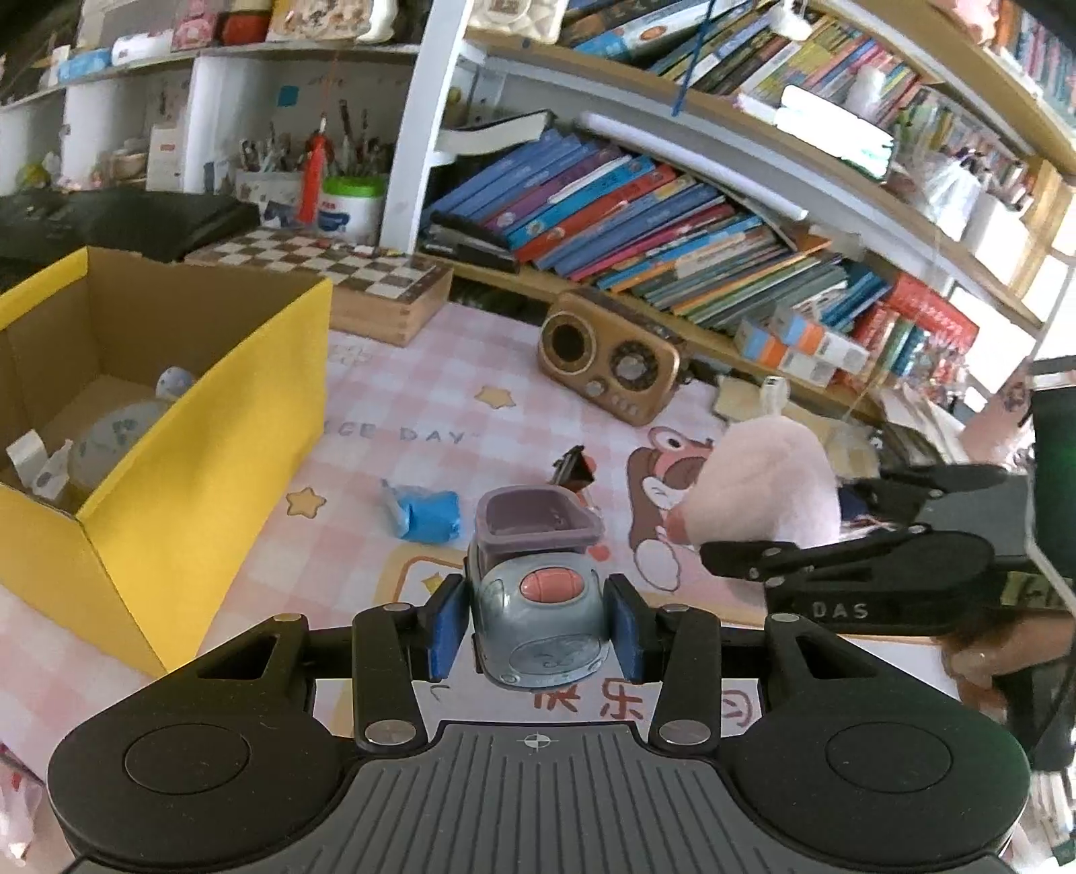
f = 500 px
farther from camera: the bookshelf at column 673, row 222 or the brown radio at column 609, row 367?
the bookshelf
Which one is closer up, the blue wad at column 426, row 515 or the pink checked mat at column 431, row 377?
the blue wad
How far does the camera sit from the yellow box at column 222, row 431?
about 18.9cm
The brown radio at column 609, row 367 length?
about 13.8cm
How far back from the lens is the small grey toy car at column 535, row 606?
about 12.3cm
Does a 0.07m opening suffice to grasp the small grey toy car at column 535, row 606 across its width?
yep
